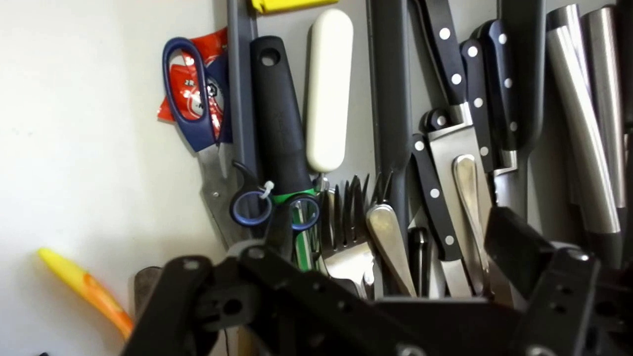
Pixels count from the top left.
For this image, is the silver fork near [348, 259] less than 48 centimetres away from the camera? Write "unknown" for anything that's not in the picture.
yes

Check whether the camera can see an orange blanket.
no

